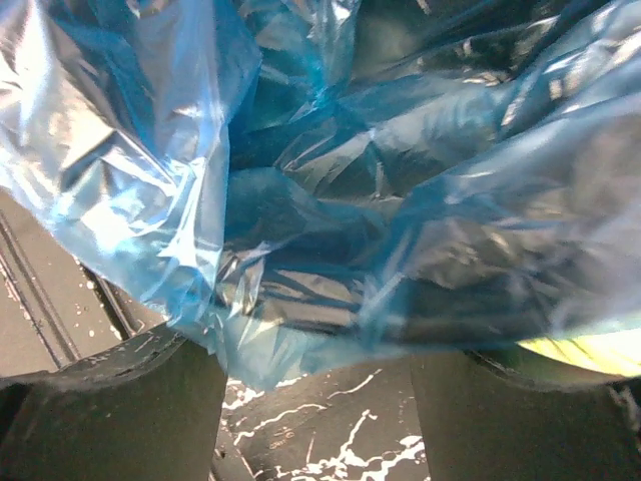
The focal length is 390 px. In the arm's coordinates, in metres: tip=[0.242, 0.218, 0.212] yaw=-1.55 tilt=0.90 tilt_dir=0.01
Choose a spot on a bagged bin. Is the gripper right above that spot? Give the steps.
Bagged bin: at (116, 112)
Where the gripper would land: (319, 295)
Gap right in the image ≈ -0.043 m
Gap up in the image ≈ 0.046 m
Image right, in the arm's axes = (cos(yaw), sin(yaw)) = (cos(-1.55), sin(-1.55)) = (0.021, -1.000)
Image up, in the arm's axes = (-sin(yaw), cos(yaw)) = (1.000, 0.021)
Move = gap right × image right + gap up × image up = -0.043 × (0.021, -1.000) + 0.046 × (1.000, 0.021) = (0.045, 0.044) m
Goal = tip + move = (0.242, 0.218) + (0.045, 0.044) = (0.287, 0.262) m
Length of the move = √(0.045² + 0.044²) = 0.063 m
Lined up (within 0.02 m)? 0.063 ≥ 0.02, so no
